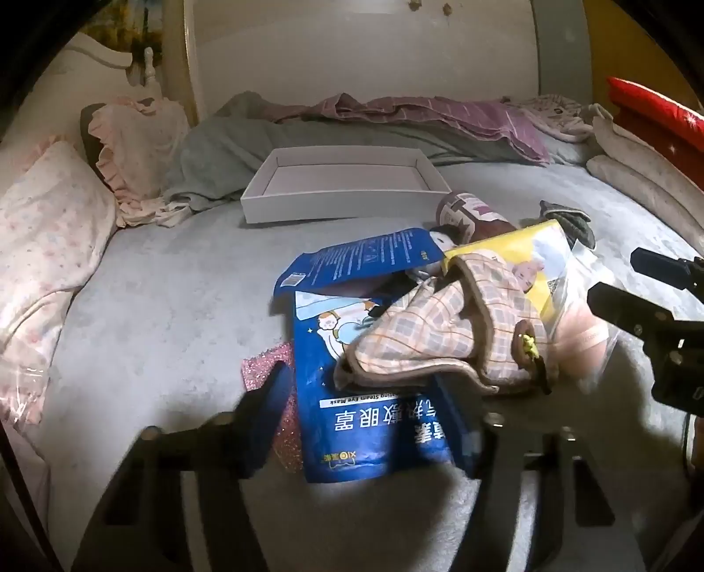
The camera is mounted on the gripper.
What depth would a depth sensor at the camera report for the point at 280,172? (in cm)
42.8 cm

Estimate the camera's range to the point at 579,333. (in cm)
13.2 cm

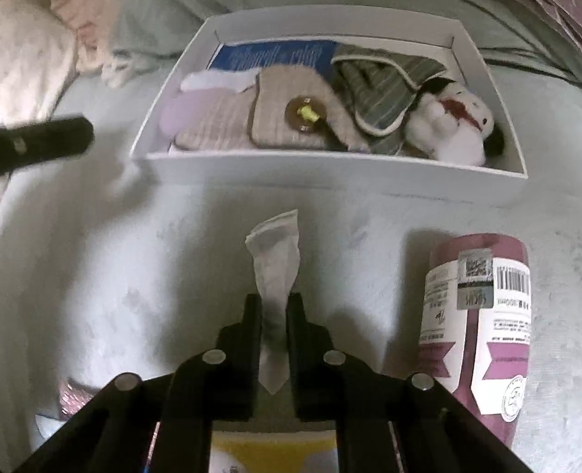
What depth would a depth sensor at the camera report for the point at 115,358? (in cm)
14.8 cm

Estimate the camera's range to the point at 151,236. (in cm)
18.6 cm

